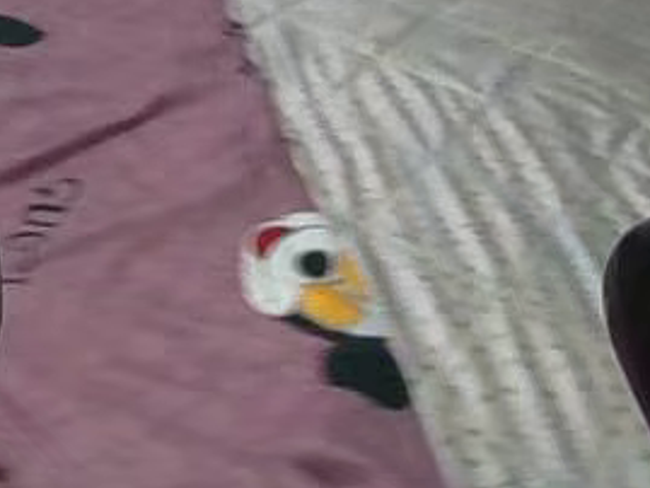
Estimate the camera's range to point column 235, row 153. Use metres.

0.579 metres

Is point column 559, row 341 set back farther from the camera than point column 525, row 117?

nope

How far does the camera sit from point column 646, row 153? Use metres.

0.714 metres

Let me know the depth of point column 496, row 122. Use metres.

0.708 metres

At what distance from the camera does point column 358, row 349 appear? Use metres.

0.496 metres

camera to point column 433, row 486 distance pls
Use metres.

0.447 metres

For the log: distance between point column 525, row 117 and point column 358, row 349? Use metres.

0.295 metres

